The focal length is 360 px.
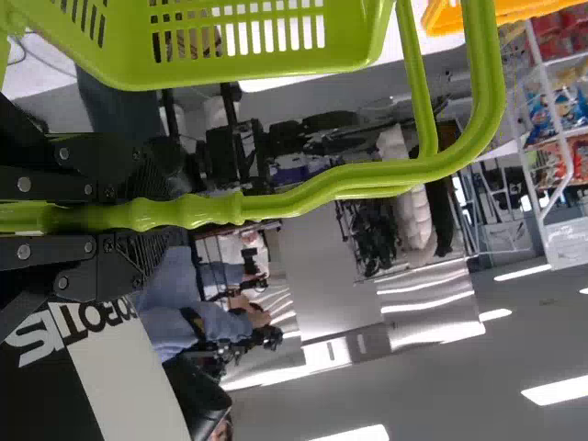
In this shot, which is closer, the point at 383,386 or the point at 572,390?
the point at 572,390

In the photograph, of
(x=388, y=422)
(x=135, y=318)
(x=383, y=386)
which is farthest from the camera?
(x=383, y=386)

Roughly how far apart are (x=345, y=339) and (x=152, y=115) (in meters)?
3.338

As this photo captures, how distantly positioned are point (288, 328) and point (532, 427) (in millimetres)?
2253

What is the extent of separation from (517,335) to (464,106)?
8.984ft

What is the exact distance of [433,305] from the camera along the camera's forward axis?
3825 millimetres

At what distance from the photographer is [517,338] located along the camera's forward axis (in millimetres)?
4130

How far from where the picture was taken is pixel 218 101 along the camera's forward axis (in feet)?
7.942

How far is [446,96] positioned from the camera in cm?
339.2

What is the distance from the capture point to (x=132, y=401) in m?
0.292

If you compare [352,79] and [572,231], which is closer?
[572,231]

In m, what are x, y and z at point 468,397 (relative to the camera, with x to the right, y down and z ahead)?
(1.532, 1.582, 3.132)

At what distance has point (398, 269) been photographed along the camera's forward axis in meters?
3.765

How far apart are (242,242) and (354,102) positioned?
181.5 centimetres

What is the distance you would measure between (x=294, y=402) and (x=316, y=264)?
149.2 cm

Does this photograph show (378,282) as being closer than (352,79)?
No

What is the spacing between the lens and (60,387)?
0.770 feet

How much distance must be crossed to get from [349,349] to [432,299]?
102.8cm

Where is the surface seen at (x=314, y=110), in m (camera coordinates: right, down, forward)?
(0.186, -0.927, 3.142)

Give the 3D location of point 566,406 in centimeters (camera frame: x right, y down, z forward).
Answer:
(204.8, 142.3, 268.4)

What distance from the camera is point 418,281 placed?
3813 mm

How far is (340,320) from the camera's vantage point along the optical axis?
12.989 feet

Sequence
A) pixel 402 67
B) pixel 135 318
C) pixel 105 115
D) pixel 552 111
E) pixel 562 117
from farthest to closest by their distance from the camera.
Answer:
pixel 402 67
pixel 562 117
pixel 552 111
pixel 105 115
pixel 135 318
